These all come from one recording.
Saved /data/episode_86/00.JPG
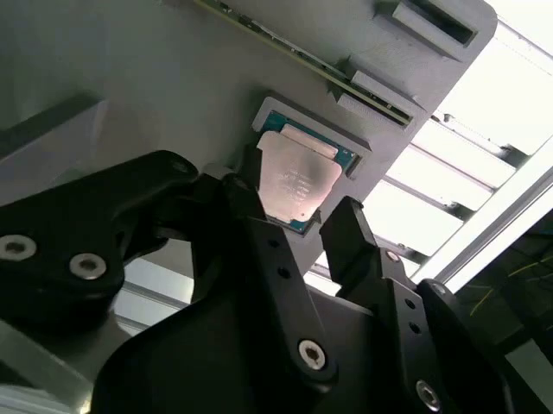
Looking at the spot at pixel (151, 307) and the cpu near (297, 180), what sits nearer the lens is the cpu near (297, 180).
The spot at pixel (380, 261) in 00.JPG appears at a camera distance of 11 cm.
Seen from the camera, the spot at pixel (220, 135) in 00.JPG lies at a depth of 17 cm.
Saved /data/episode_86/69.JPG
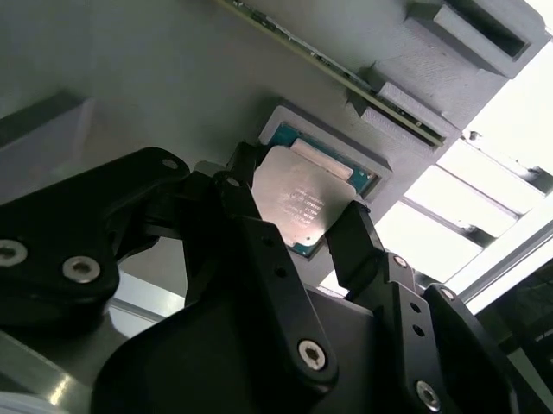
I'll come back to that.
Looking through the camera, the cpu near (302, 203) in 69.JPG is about 15 cm away.
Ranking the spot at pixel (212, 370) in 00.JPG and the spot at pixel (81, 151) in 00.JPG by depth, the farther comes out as the spot at pixel (81, 151) in 00.JPG.
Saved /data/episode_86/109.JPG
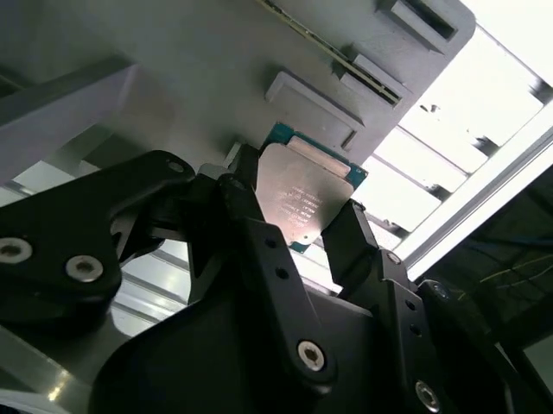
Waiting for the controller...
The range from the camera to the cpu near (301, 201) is 15 cm.
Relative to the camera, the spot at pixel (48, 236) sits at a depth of 6 cm.
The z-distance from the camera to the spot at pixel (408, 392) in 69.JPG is 6 cm.
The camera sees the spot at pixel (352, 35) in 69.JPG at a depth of 13 cm.
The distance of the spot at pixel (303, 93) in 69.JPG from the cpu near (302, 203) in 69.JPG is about 5 cm.
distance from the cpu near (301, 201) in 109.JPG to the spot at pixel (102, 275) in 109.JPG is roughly 10 cm
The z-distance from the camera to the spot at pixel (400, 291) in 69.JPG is 10 cm.
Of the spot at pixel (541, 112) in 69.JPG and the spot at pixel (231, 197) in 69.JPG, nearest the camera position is the spot at pixel (231, 197) in 69.JPG.
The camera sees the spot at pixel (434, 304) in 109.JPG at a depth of 10 cm.
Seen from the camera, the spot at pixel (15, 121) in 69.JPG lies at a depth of 12 cm.
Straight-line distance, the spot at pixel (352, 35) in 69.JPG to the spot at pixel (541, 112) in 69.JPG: 9 cm.
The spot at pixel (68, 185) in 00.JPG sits 8 cm from the camera.
